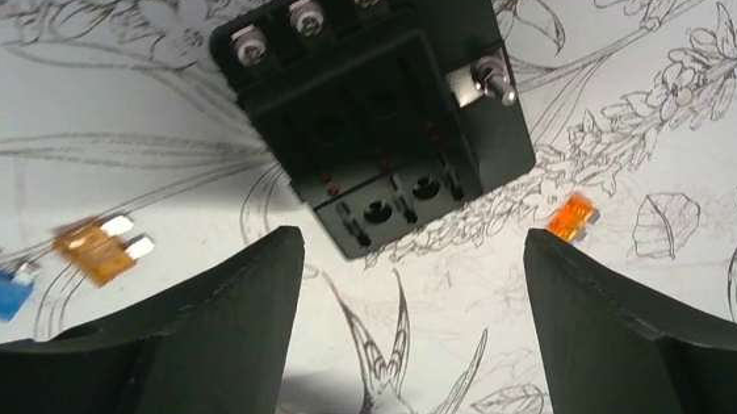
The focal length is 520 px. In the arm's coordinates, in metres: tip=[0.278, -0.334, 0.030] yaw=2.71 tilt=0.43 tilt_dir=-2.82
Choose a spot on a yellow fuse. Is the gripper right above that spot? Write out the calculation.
Yellow fuse: pixel (92, 246)
Where the gripper would land: (395, 233)
Gap right in the image: about -0.083 m
Gap up in the image: about 0.003 m
Image right, in the arm's axes = (cos(yaw), sin(yaw)) = (cos(2.71), sin(2.71)) = (-0.908, 0.418)
Image up, in the arm's axes = (-sin(yaw), cos(yaw)) = (-0.418, -0.908)
Move = gap right * image right + gap up * image up = -0.083 * (-0.908, 0.418) + 0.003 * (-0.418, -0.908) = (0.074, -0.037) m
Goal = tip + move = (0.278, -0.334) + (0.074, -0.037) = (0.352, -0.371) m
Length of the move = sqrt(0.074^2 + (-0.037)^2) = 0.083 m
Lined up (within 0.02 m)? 0.083 >= 0.02, so no
